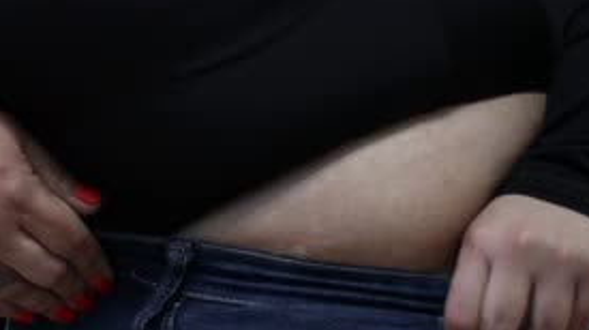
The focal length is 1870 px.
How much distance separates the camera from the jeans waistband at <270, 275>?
1053 mm.
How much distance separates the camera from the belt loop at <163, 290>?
1060 mm.
